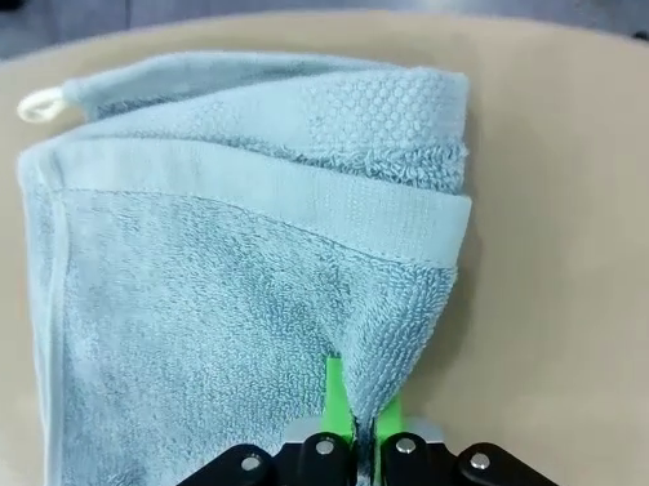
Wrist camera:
Input: How far is point (470, 417) from me, looking through this camera? Use a full sentence.
Output: The camera is separated from point (470, 417) by 14.8 cm.
Input: does point (405, 339) sit further than 9 cm away from the lens
Output: yes
Input: checking depth order, point (72, 57) or point (321, 378) nearer the camera? Use a full sentence.
Output: Measured from the camera, the closer of point (72, 57) and point (321, 378) is point (321, 378).
Input: For this image, determine the depth of point (640, 222). Use a full sentence.
Output: Seen from the camera, point (640, 222) lies at a depth of 11.9 cm.
Input: Let me know the depth of point (247, 119). Use a full sentence.
Output: Point (247, 119) sits 12.8 cm from the camera.
Input: Camera-to-point (339, 331) range? Use a full sentence.
Output: The camera is separated from point (339, 331) by 13.1 cm.
Input: How far apart are point (72, 57) and point (405, 339) in real space, point to point? Use a full sentence.
Output: Point (72, 57) and point (405, 339) sit about 18.3 cm from each other.
